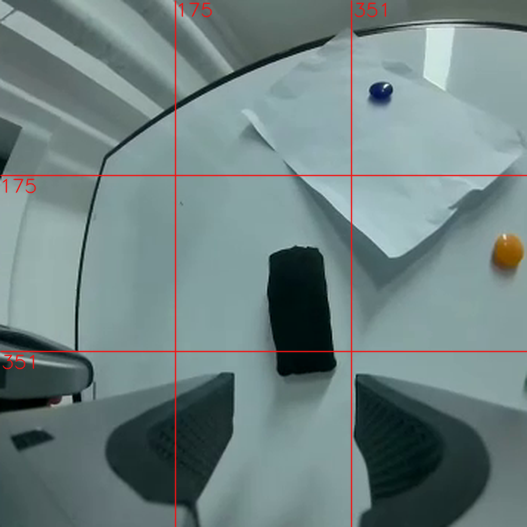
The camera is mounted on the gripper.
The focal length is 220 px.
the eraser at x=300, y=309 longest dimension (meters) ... 0.110
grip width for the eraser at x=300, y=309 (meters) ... 0.053
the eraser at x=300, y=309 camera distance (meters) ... 0.187
